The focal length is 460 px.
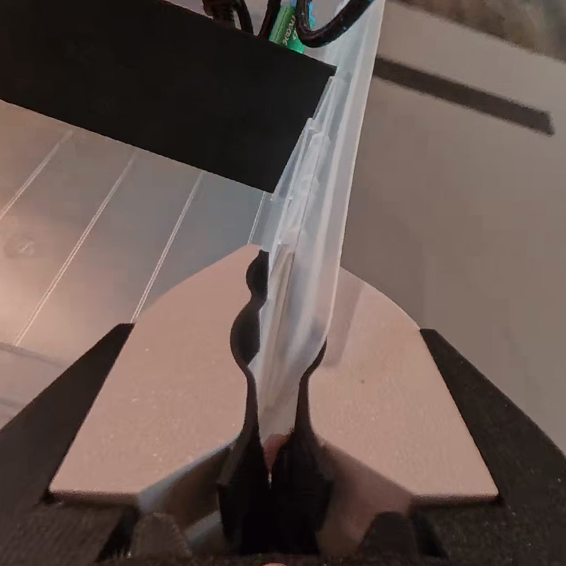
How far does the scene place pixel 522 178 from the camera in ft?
1.369

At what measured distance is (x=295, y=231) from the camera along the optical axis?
0.135m

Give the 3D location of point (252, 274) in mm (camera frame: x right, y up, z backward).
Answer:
(-8, 3, -113)

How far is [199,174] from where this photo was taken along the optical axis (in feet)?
0.898

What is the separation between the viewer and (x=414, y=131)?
1.355 feet

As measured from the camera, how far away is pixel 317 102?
0.189 metres

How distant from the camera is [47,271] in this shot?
0.193 metres

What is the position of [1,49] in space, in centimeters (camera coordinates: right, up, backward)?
(-12.2, 10.2, -19.6)

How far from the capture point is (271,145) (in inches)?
8.37

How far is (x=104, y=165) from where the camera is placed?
233mm

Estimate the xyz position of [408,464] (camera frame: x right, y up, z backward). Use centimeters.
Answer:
(1.9, -2.7, -6.9)

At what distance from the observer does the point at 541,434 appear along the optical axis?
74 mm
